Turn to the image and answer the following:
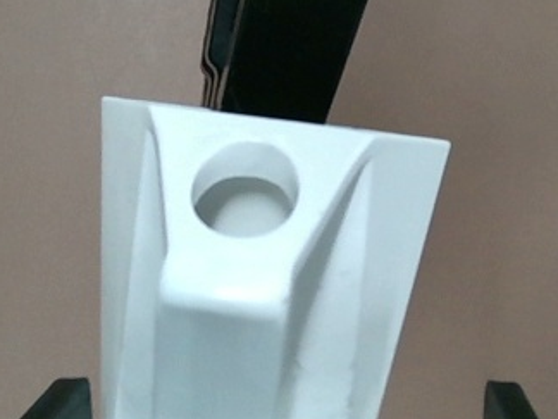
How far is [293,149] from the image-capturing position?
15.1cm

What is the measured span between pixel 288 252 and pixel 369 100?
1.539ft

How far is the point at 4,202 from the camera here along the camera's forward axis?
1.801 ft

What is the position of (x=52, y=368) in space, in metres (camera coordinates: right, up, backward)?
(-0.176, -0.123, -0.543)

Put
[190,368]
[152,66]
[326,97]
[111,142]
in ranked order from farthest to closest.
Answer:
[152,66]
[326,97]
[111,142]
[190,368]

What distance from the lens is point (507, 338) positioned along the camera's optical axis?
584 millimetres

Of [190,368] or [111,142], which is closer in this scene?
[190,368]

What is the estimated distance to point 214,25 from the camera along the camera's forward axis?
223mm

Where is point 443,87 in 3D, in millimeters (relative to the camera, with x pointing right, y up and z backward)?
(151, 112, -596)

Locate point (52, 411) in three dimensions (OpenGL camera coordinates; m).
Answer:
(-0.045, -0.040, -0.139)

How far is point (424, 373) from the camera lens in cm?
57.3

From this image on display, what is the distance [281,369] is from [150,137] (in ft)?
0.198

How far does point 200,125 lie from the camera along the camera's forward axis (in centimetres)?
15.5

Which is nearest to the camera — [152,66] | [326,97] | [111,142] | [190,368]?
[190,368]

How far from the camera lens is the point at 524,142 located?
0.600m

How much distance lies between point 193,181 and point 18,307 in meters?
0.446

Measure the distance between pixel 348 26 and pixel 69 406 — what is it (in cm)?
13.2

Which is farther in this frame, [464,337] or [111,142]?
[464,337]

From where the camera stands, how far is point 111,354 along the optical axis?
0.174 metres

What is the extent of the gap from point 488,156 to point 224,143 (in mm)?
489

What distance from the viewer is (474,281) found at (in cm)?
58.4

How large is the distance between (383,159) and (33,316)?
45.8 centimetres

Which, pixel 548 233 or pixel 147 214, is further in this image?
pixel 548 233
